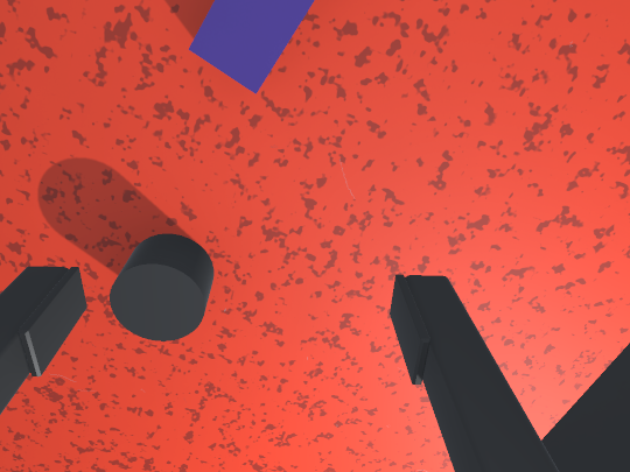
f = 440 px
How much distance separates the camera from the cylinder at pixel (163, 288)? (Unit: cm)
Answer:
Roughly 19.4cm from the viewpoint.
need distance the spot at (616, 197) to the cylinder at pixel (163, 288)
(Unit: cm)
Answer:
About 21.6cm, straight-line.
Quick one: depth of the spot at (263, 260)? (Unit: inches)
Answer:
It's about 8.8in away.
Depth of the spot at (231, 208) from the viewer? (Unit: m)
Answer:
It's 0.209m away.
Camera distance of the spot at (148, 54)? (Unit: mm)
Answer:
I'd estimate 174mm.
